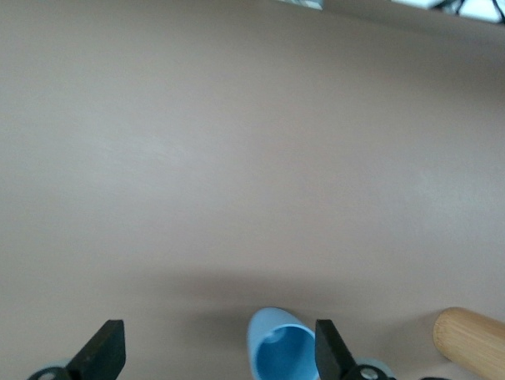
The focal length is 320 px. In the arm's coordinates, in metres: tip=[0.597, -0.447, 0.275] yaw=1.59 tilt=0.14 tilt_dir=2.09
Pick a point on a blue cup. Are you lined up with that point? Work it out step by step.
Blue cup: pixel (280, 340)
Going straight down, the gripper lands at: (208, 246)
Offset right in the image ≈ 0.091 m
Offset up in the image ≈ -0.124 m
Image right, in the arm's axes = (cos(yaw), sin(yaw)) = (cos(1.59), sin(1.59)) = (-0.019, 1.000)
Image up, in the arm's axes = (-sin(yaw), cos(yaw)) = (-1.000, -0.019)
Move = offset right · image right + offset up · image up = 0.091 · (-0.019, 1.000) + (-0.124) · (-1.000, -0.019) = (0.122, 0.093) m
New position = tip + move = (0.597, -0.447) + (0.122, 0.093) = (0.719, -0.354) m
Distance to move = √(0.122² + 0.093²) = 0.153 m
Lined up (within 0.02 m)? 0.153 ≥ 0.02, so no
